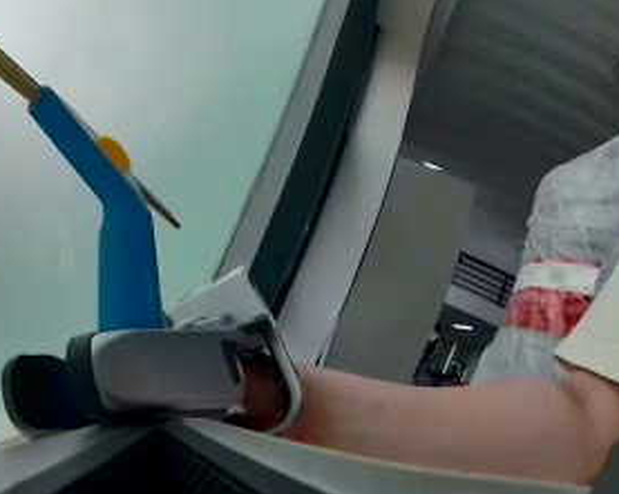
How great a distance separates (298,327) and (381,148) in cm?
94.6

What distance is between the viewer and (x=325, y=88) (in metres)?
0.73

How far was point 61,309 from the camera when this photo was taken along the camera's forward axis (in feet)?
0.67

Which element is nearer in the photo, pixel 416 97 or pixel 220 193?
pixel 220 193

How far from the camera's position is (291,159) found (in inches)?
27.33

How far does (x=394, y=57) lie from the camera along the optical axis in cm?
183.3

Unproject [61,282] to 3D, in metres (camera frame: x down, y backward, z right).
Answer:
(0.027, -0.195, -0.175)

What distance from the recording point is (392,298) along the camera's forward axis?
1625mm

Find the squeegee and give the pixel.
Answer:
(115, 233)

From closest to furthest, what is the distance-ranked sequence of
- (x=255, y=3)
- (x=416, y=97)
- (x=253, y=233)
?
(x=255, y=3) < (x=253, y=233) < (x=416, y=97)

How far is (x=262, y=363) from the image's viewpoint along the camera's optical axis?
0.20 m

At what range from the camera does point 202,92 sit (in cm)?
31.6

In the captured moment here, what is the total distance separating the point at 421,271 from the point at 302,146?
1116mm

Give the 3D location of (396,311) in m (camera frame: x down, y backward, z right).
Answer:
(0.284, -1.613, 0.398)

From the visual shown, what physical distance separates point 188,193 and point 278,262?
1.086ft

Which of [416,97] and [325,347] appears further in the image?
[416,97]

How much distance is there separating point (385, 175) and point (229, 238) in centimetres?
124.0

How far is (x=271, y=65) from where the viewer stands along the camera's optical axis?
1.694 ft
